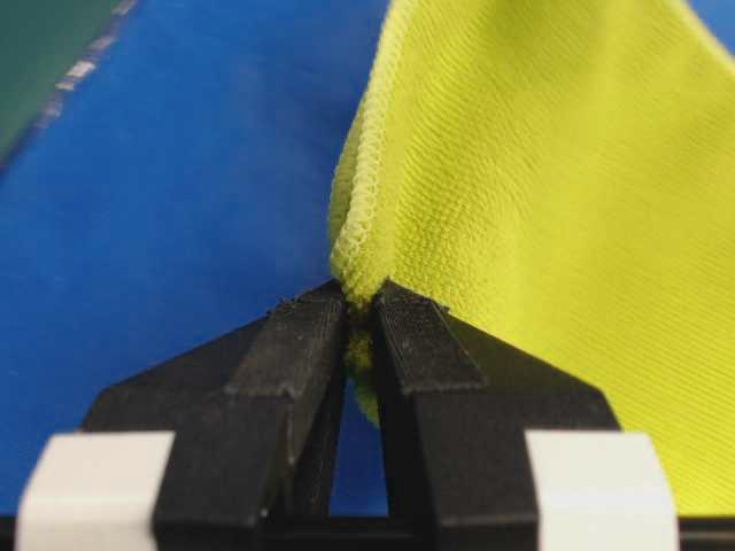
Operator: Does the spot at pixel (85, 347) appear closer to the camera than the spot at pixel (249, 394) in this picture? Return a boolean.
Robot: False
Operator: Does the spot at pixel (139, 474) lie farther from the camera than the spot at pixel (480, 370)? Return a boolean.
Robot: False
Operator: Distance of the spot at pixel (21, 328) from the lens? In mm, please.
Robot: About 222 mm.
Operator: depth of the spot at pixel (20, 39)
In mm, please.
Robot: Maybe 259 mm.
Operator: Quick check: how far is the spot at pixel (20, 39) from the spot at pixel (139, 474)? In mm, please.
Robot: approx 239 mm
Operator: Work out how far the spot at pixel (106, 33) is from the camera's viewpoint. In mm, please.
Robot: Depth: 261 mm.
